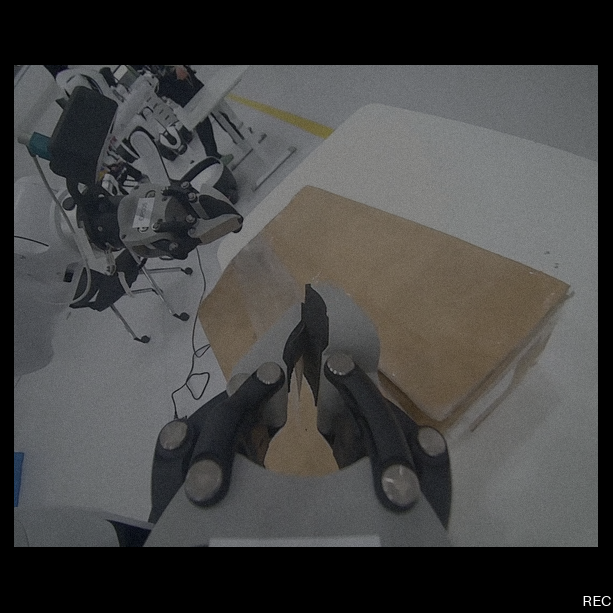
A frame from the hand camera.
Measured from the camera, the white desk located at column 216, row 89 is 173 cm away.
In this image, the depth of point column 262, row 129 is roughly 266 cm.
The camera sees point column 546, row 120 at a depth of 101 cm.
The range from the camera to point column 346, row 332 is 10 cm.
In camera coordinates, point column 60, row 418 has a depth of 228 cm.
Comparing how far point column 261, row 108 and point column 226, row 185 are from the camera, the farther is point column 261, row 108.
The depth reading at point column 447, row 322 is 17 cm.
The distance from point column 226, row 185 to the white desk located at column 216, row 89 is 63 cm.
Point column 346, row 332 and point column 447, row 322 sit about 11 cm from each other.
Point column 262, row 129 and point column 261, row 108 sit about 54 cm from each other.
